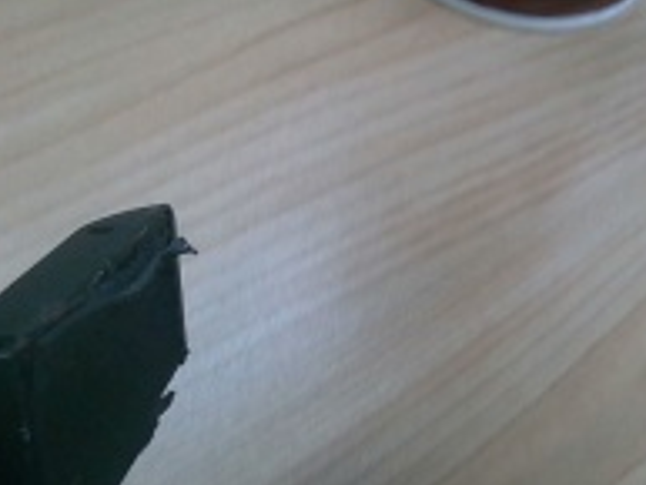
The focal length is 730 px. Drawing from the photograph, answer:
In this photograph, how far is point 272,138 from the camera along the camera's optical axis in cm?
17.6

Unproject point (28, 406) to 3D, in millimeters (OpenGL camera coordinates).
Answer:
(-25, -14, -67)

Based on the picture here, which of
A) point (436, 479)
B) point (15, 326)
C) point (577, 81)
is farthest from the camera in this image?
point (577, 81)

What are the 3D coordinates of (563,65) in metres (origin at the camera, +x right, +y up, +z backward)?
(0.068, 0.050, -0.196)

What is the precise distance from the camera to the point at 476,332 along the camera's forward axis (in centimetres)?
15.1

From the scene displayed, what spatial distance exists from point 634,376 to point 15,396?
123 millimetres

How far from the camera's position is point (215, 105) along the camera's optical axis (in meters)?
0.18

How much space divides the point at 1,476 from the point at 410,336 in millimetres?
94

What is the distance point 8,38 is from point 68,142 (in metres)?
0.04

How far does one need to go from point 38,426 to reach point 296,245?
96 millimetres

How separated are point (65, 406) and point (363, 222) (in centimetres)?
10.1

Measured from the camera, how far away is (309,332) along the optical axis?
15.0cm

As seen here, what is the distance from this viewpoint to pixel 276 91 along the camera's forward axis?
184mm

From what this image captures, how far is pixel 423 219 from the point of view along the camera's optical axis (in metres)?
0.17

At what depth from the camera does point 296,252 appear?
160mm

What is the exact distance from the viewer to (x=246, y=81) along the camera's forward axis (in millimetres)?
185

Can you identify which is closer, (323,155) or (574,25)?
(323,155)

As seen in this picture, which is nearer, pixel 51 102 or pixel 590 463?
pixel 590 463

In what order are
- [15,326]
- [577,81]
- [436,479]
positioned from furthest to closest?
[577,81] > [436,479] > [15,326]

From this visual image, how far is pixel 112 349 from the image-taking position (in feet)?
0.26

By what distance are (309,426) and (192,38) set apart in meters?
0.11

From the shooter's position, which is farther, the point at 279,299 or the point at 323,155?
the point at 323,155

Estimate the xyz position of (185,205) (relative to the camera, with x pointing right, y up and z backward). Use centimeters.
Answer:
(-3.0, 0.8, -16.4)
